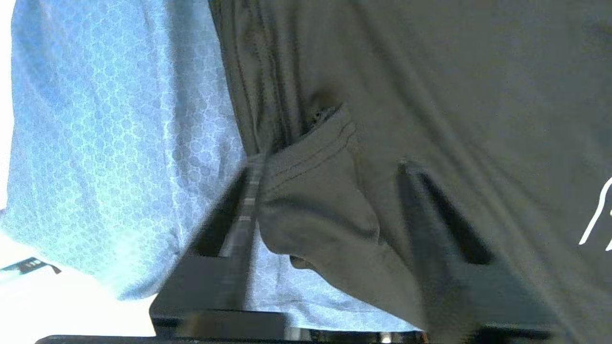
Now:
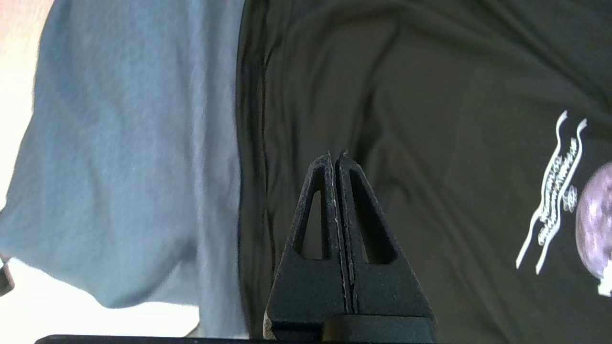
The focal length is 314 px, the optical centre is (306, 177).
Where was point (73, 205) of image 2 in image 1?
[64, 197]
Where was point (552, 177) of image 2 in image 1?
out of view
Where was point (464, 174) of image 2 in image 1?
[510, 134]
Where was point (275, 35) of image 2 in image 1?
out of view
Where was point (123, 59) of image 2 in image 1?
[86, 28]
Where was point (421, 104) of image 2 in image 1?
[452, 50]
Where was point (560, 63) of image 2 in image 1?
out of view
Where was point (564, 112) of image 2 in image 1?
out of view
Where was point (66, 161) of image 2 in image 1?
[48, 150]
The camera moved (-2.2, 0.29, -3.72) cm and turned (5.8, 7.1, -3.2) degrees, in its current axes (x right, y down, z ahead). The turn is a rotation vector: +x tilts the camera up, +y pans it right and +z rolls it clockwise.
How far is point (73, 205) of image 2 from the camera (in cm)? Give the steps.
Match in image 1: (64, 197)
Lens distortion: small
Without the rotation = (64, 197) rotated by (-5.8, -7.1, 3.2) degrees = (-10, 217)
Shift in x = -10 - 73 = -83 px
Pixels from centre = -10 - 306 = -316 px
Depth = (focal length * move right - pixels from centre * move ahead) / shift = (314 * (-2.2) - (-316) * (-3.72)) / (-83) = (-690.8 - 1175.52) / (-83) = -1866.32 / (-83) = 22.5 cm
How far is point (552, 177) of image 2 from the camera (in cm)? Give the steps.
Match in image 1: out of view, so can't triangulate
Depth ≈ 29.8 cm
